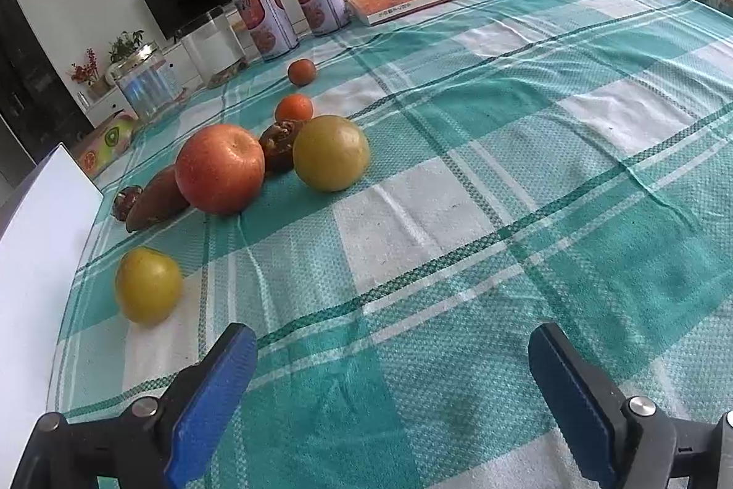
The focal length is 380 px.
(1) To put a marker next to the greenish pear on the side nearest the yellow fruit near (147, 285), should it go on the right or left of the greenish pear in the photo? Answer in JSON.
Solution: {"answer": "left"}
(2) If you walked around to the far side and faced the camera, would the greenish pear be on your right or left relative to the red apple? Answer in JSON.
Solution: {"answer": "left"}
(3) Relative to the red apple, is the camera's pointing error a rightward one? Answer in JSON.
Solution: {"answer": "yes"}
